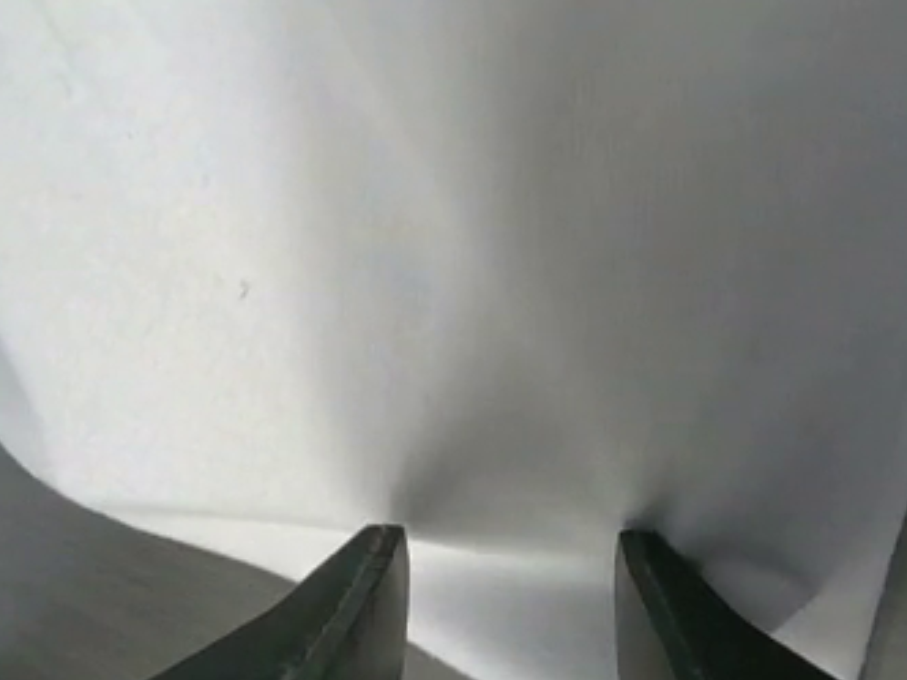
The left/right displacement of the cloth @ (x=452, y=151) relative to the tool tip is 6mm left.
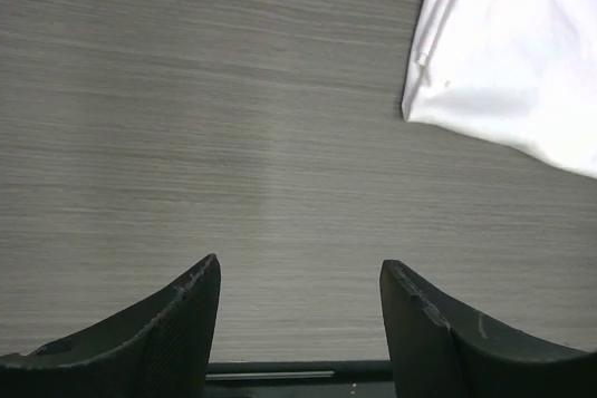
The left/right displacement of the cloth @ (x=539, y=58) relative to the tool tip is 192mm right.
